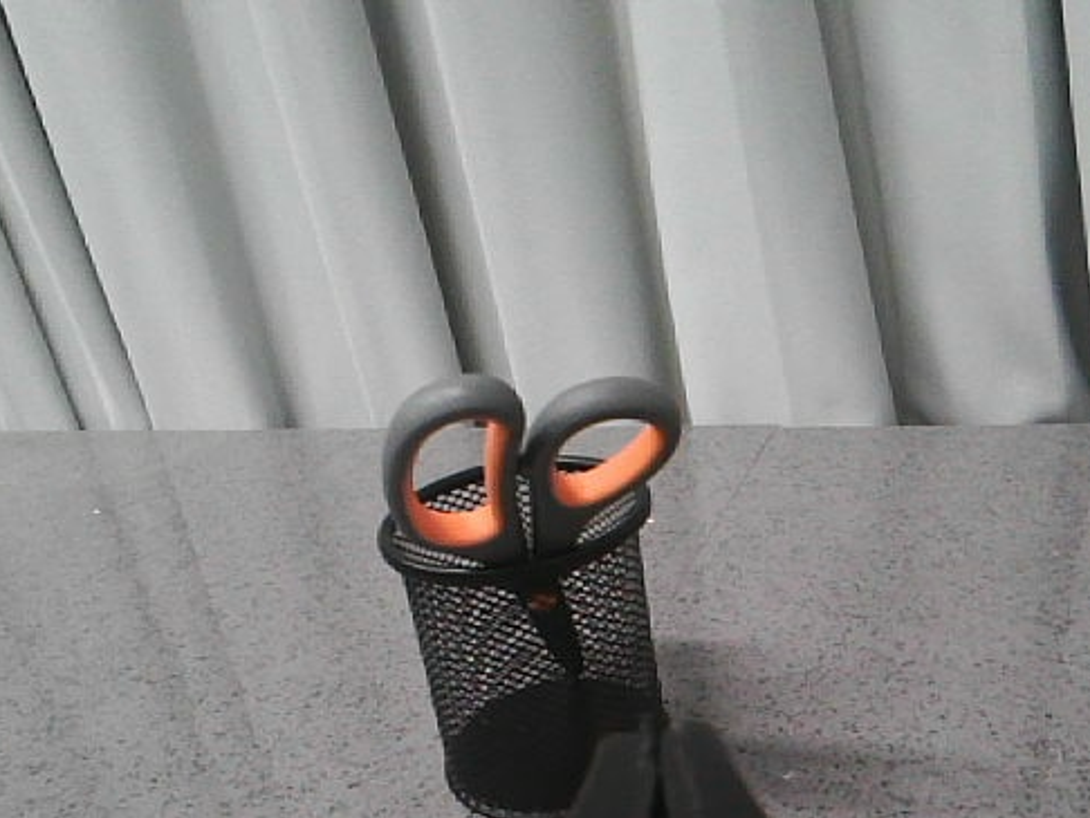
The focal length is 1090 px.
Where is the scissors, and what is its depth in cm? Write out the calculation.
Position in the image: (570, 494)
Edges: (384, 468), (651, 473)
Apparent span = √((651 − 384)² + (473 − 468)²) = 267 px
Actual span ≈ 7.3 cm
Depth = focal length × actual span ÷ apparent span = 1090 × 7.3 ÷ 267 = 29.8 cm
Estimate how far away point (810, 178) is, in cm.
61.2
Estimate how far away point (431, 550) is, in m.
0.305
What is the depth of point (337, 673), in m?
0.469
